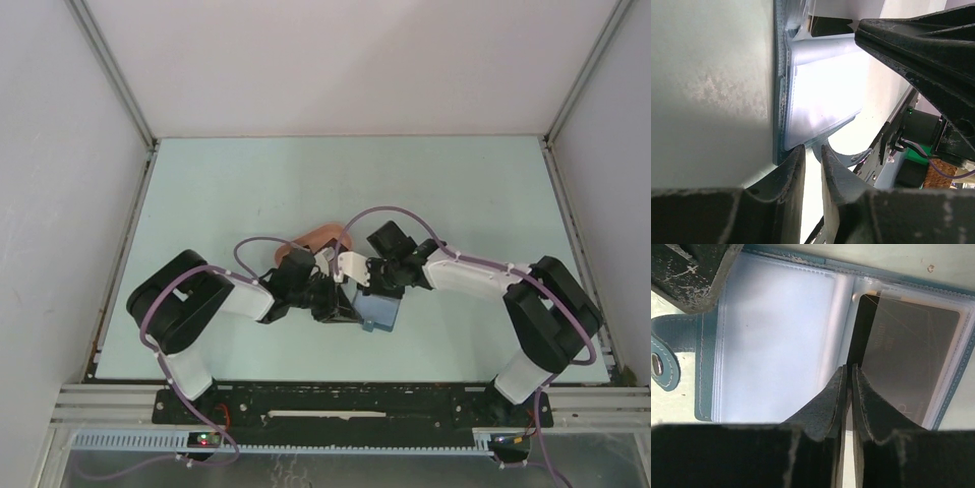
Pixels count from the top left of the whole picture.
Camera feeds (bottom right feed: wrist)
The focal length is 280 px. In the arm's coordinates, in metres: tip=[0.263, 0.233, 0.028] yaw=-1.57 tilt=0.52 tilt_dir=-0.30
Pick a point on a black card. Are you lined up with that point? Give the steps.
Black card: at (911, 357)
Where the gripper would land: (845, 361)
Offset right in the picture ~ 0.040 m
Offset up in the picture ~ -0.001 m
Picture right, in the arm's axes = (cos(yaw), sin(yaw)) = (cos(-1.57), sin(-1.57)) = (0.001, -1.000)
Picture up, in the arm's axes = (-sin(yaw), cos(yaw)) = (1.000, 0.001)
Move = offset right * picture right + offset up * picture up = 0.040 * (0.001, -1.000) + (-0.001) * (1.000, 0.001) = (-0.001, -0.040) m
New position = tip + move = (0.263, 0.233) + (-0.001, -0.040) = (0.262, 0.193) m
Distance to move = sqrt((-0.001)**2 + (-0.040)**2) = 0.040 m
Lined up (within 0.02 m)? 0.040 >= 0.02, so no
